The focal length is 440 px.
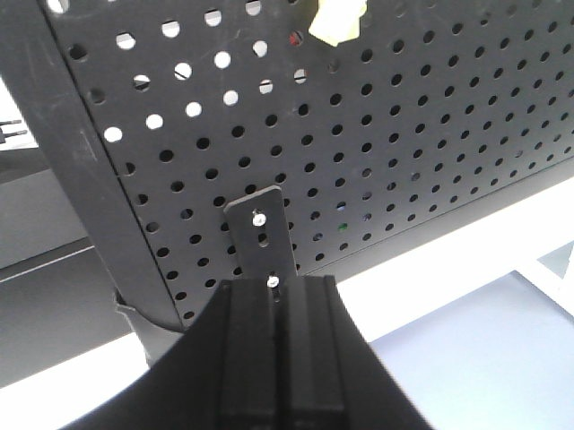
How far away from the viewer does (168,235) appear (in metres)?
0.201

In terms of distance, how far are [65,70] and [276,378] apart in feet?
0.414

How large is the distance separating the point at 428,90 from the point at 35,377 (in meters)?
0.265

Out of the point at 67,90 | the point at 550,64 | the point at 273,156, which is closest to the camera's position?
the point at 67,90

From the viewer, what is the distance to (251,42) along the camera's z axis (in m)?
0.171

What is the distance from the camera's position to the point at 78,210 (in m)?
0.178

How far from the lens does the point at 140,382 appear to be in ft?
0.229

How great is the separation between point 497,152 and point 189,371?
0.820ft

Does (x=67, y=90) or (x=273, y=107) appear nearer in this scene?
(x=67, y=90)

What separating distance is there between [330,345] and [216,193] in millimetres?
128

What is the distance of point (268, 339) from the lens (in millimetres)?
82

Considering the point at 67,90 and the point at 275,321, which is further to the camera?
the point at 67,90

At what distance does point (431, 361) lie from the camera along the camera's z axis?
945mm

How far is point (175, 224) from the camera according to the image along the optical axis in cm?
20.0

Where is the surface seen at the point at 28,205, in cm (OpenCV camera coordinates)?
(-12.7, 0.5, 22.7)

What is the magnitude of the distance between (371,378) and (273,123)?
138 millimetres

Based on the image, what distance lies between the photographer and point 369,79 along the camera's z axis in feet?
0.662

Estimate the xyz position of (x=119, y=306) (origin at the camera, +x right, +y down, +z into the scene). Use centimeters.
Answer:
(-7.4, 5.2, 21.0)

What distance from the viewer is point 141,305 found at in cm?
21.5

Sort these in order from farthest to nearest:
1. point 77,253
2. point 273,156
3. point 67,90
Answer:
point 77,253
point 273,156
point 67,90

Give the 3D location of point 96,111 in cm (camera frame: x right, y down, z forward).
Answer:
(-6.6, -3.1, 16.2)

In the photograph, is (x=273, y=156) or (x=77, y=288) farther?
(x=77, y=288)
